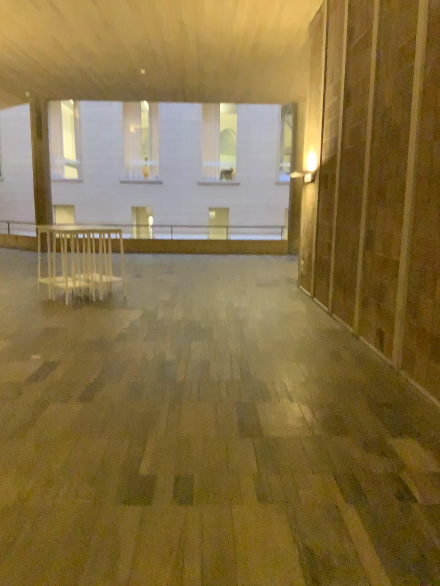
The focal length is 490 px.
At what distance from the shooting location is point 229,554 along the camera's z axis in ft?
7.32

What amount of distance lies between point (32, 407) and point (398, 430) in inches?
108

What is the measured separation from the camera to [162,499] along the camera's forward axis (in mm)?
2643

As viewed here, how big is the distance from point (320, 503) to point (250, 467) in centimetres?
51

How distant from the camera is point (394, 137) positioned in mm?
4543

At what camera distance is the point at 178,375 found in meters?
4.57

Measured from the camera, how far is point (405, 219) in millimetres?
4406

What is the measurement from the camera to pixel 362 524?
2467 millimetres

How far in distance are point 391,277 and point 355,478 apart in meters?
2.36

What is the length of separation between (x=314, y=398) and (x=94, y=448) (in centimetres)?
184

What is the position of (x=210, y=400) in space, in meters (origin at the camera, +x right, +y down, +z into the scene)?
(-0.07, 0.93, 4.00)

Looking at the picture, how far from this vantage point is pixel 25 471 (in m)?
2.89

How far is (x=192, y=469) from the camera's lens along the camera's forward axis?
2953mm

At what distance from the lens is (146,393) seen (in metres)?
4.12

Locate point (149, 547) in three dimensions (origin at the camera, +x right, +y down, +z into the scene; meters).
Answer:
(-0.32, 1.21, 2.27)

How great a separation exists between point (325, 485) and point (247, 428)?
83cm

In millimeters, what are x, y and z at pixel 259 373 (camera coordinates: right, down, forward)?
(380, 825, 4668)

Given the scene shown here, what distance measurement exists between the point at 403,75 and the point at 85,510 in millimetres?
4219
